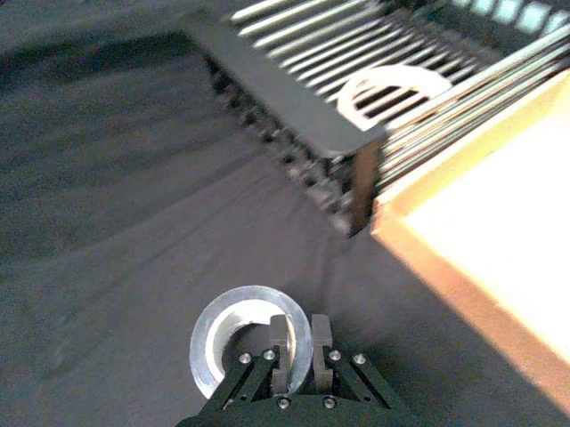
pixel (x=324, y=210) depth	262 millimetres
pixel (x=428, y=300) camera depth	214 millimetres
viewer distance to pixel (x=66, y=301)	244 millimetres
